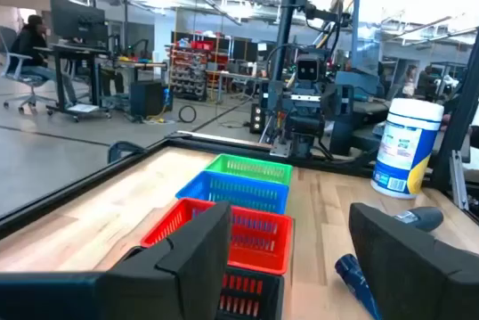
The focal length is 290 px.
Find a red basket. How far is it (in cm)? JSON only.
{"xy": [261, 230], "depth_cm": 36.9}
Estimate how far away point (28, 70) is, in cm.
292.9
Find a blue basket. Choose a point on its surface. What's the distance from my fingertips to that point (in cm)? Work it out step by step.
Where the fingertips would meet: pixel (291, 213), depth ≈ 11.0 cm
Blue basket: pixel (255, 194), depth ≈ 42.5 cm
Ahead = object depth - fingertip depth = 42.5 - 11.0 = 31.5 cm
Right of the fingertips ≈ -2.4 cm
Down from the fingertips ≈ 2.8 cm
Distance = sqrt(ahead^2 + right^2 + down^2) = sqrt(31.5^2 + (-2.4)^2 + 2.8^2) = 31.7 cm
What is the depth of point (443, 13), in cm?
305.0
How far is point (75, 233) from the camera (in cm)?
35.0
